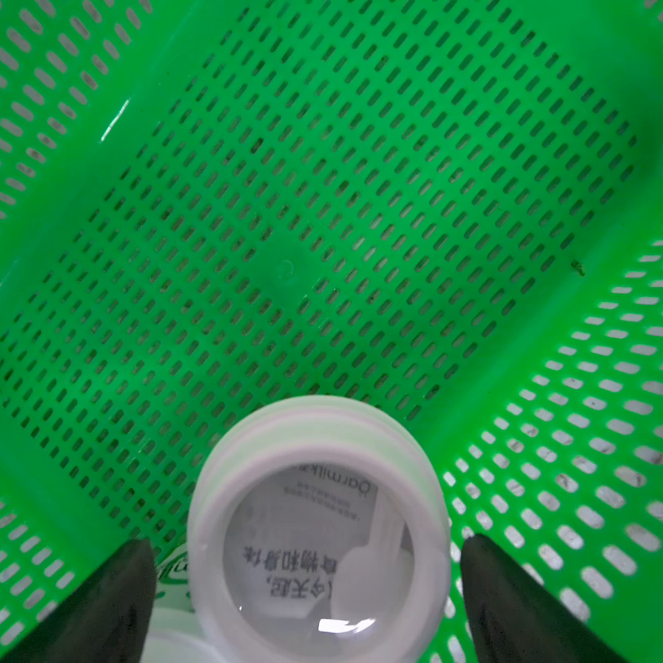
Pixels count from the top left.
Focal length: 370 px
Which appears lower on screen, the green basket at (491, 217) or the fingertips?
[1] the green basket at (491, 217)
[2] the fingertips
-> 2
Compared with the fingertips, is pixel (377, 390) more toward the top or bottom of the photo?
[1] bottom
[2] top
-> 2
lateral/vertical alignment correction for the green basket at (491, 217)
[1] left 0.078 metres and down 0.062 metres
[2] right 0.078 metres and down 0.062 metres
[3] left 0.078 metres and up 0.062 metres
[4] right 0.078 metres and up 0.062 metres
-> 4
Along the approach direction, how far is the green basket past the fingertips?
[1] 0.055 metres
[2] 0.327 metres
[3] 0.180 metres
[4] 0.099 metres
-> 4
